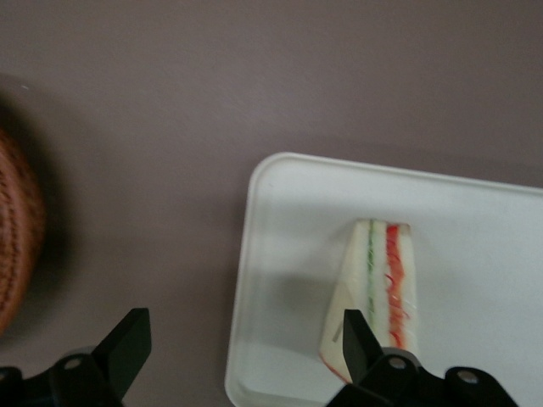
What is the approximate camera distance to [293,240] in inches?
12.23

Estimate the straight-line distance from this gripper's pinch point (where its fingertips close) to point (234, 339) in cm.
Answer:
18.1

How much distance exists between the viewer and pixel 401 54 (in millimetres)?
279

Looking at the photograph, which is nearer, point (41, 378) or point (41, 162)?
point (41, 378)

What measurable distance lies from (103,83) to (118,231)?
0.139m

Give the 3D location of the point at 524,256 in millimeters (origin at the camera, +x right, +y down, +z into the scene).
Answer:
(230, 44, 299)

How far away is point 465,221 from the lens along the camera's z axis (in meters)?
0.298

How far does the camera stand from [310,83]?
0.946ft

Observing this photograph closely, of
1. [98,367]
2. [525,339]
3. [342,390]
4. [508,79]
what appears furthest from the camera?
[525,339]

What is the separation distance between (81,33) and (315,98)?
0.717 feet

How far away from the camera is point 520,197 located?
11.45 inches

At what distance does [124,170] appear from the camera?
1.022 ft

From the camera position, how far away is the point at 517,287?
0.998 feet

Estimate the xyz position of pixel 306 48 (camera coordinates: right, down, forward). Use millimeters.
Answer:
(28, -138, 284)

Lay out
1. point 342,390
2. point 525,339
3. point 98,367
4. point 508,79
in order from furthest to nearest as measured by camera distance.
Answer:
point 525,339 > point 508,79 > point 98,367 > point 342,390

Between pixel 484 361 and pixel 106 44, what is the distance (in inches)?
18.26

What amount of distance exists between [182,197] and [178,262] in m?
0.065

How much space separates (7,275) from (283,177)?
0.248 metres

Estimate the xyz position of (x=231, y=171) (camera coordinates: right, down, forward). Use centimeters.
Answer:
(-4.0, -3.4, 30.6)

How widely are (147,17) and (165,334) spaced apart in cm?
30.3

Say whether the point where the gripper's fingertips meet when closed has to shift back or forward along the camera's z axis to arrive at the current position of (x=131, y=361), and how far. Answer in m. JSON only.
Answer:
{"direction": "back", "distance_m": 0.035}

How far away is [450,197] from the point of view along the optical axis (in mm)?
295

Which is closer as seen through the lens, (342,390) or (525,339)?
(342,390)

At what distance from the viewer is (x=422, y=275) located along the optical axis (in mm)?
309

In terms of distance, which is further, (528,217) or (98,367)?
(528,217)

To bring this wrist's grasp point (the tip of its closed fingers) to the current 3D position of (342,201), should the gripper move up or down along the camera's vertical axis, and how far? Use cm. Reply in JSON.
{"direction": "up", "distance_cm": 5.8}

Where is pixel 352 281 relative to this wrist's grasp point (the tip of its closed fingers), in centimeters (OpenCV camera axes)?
(7.7, 0.9, 10.8)
